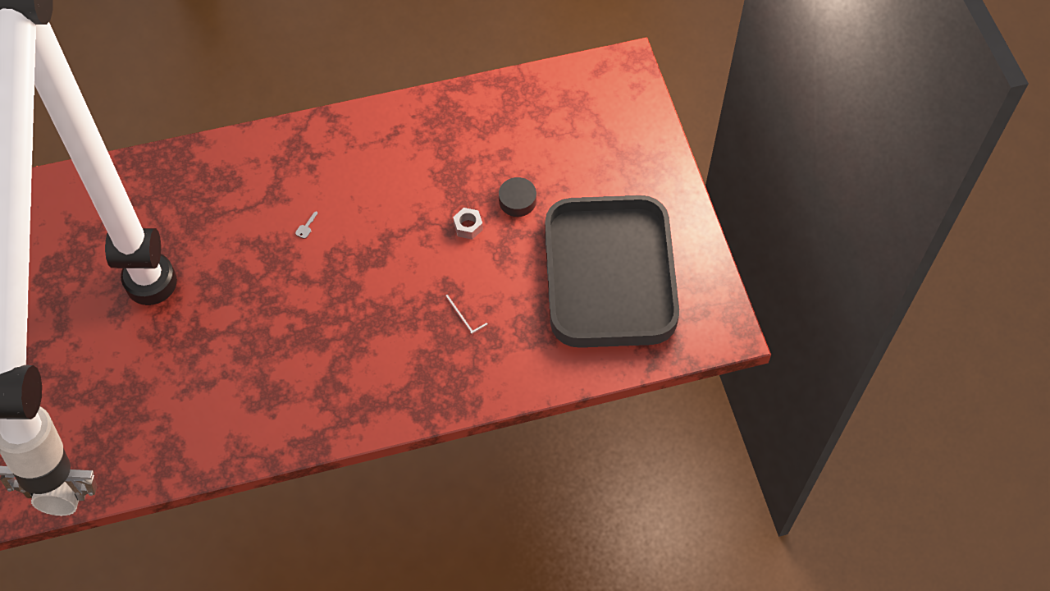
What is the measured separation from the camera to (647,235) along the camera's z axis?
1.95 m

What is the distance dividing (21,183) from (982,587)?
6.609 feet

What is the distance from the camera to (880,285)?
184.6cm

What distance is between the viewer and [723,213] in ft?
8.29

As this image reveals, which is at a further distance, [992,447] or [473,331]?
[992,447]

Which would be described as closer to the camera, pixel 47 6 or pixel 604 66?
pixel 47 6

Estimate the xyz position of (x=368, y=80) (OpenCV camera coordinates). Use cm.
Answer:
(-38.0, -52.3, 322.2)

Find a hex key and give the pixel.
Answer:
(463, 318)

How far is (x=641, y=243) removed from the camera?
194.5 cm

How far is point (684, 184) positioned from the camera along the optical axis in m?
2.00

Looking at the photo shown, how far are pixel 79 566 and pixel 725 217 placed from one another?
1451 mm

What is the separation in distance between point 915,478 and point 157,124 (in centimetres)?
190.5

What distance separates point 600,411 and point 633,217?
0.91 m

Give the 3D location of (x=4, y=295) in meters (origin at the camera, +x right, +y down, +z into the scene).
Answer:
(-0.533, 0.000, 1.359)

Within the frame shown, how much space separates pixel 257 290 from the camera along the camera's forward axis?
75.32 inches

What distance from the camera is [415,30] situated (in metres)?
3.29

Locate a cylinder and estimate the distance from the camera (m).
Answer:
[518,197], 1.961 m

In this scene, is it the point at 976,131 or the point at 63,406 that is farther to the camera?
the point at 63,406

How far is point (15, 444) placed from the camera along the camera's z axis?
1.41 m
